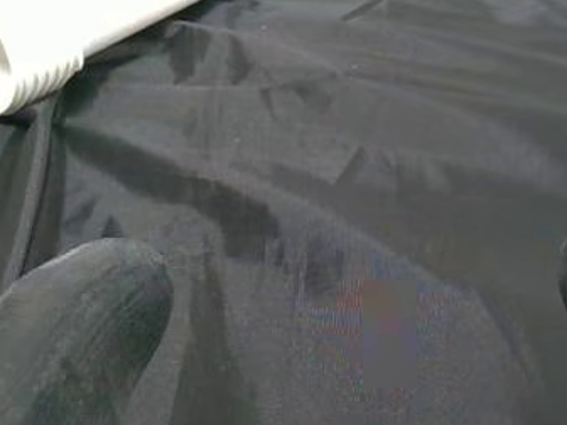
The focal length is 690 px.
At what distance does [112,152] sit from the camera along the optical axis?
0.833 ft

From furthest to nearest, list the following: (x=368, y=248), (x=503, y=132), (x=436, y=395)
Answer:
(x=503, y=132) > (x=368, y=248) > (x=436, y=395)

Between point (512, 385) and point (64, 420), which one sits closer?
point (64, 420)

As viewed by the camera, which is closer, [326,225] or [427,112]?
[326,225]

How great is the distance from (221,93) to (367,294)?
0.126 meters

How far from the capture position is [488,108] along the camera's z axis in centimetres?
28.7

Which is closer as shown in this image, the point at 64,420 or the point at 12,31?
the point at 64,420

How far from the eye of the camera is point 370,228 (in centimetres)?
22.4

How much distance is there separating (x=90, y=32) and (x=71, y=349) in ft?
0.787

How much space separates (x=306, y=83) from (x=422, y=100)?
52 mm

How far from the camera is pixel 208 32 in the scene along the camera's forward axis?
0.337m

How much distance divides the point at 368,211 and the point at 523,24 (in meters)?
0.198

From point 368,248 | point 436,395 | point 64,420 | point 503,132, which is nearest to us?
point 64,420

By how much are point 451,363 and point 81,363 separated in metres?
0.133

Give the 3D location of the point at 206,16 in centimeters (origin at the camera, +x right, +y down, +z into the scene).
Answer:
(-4.0, -10.5, 36.0)

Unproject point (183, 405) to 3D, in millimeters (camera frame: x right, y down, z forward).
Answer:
(-25, 48, 173)

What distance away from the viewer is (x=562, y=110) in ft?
0.937

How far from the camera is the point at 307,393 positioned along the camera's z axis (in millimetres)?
176

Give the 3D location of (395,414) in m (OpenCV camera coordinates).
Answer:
(0.029, 0.051, 0.172)

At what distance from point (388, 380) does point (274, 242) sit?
6.0 centimetres

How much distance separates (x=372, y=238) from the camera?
220 mm

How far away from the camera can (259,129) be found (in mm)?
270

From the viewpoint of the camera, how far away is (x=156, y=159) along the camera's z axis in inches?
9.91
